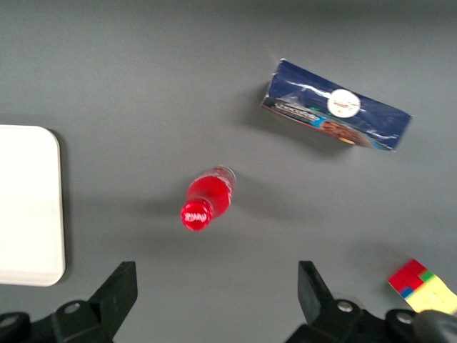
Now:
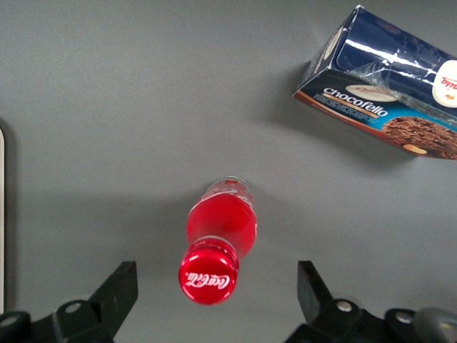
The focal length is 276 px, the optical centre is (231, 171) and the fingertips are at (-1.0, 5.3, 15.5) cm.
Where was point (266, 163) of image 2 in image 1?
[244, 155]
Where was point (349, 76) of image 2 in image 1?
[281, 100]
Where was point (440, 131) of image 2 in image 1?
[350, 130]
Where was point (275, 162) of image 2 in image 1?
[251, 154]
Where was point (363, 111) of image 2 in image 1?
[304, 117]
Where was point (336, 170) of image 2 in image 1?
[294, 158]
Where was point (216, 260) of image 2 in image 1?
[200, 207]
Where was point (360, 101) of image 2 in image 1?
[300, 111]
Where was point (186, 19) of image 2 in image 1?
[181, 54]
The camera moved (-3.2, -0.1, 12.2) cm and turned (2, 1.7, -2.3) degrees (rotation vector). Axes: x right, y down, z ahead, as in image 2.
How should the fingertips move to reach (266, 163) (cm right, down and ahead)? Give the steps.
In image 1: (244, 155)
Lens distortion: small
Without the rotation = (244, 155) rotated by (-2, -1.7, 2.3) degrees = (236, 165)
Parallax in x = 236 - 266 = -30 px
Pixels from centre = 236 - 231 = 5 px
Depth = (focal length * move right - pixels from centre * move ahead) / parallax = (276 * (-3.2) - 5 * 12.2) / (-30) = (-883.2 - 61) / (-30) = -944.2 / (-30) = 31.5 cm
Right of the camera = (x - centre x) * depth / focal length = (266 - 231) * 31.5 / 276 = 4.0 cm
Down from the camera = (y - centre y) * depth / focal length = (163 - 171) * 31.5 / 276 = -0.9 cm
Offset = (right, down, depth) - fingertips = (4.0, -0.9, 31.5) - (-1.0, 5.3, 15.5) = (5.0, -6.2, 16.0) cm
Is that point where the fingertips would close? no
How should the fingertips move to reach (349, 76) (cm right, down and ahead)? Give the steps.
In image 1: (281, 100)
Lens distortion: small
Without the rotation = (281, 100) rotated by (-2, -1.7, 2.3) degrees = (275, 112)
Parallax in x = 275 - 349 = -74 px
Pixels from centre = 275 - 231 = 44 px
Depth = (focal length * move right - pixels from centre * move ahead) / parallax = (276 * (-3.2) - 44 * 12.2) / (-74) = (-883.2 - 536.8) / (-74) = -1420 / (-74) = 19.2 cm
Right of the camera = (x - centre x) * depth / focal length = (349 - 231) * 19.2 / 276 = 8.2 cm
Down from the camera = (y - centre y) * depth / focal length = (76 - 171) * 19.2 / 276 = -6.6 cm
Offset = (right, down, depth) - fingertips = (8.2, -6.6, 19.2) - (-1.0, 5.3, 15.5) = (9.2, -11.9, 3.7) cm
Is that point where the fingertips would close? no
